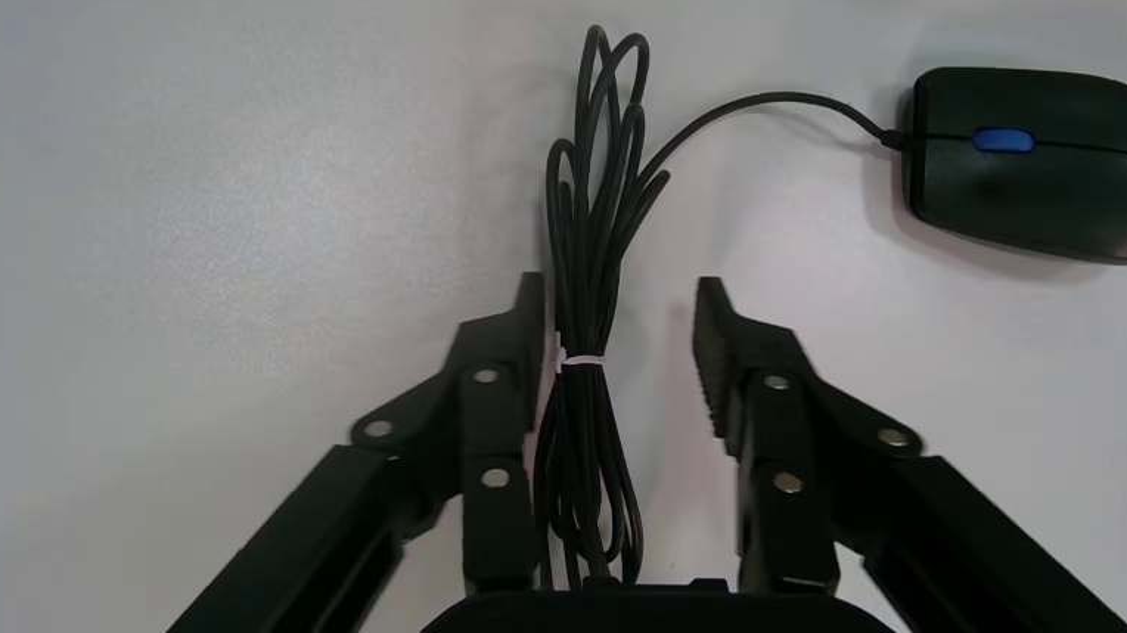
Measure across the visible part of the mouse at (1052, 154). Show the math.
True size ≈ 5.9 cm
Edge pixels: (1036, 251), (1066, 72)
Size in pixels = √((1066 − 1036)² + (251 − 72)²) = 181 px
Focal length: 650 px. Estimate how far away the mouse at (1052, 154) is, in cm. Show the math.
Distance from the camera = focal length × true size / size in pixels = 650 × 5.9 / 181 = 21.2 cm
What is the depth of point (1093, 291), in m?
0.241
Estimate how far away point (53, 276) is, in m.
0.171
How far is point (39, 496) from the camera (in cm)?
16.8
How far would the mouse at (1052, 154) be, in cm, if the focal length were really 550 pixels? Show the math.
Distance from the camera = focal length × true size / size in pixels = 550 × 5.9 / 181 = 17.9 cm
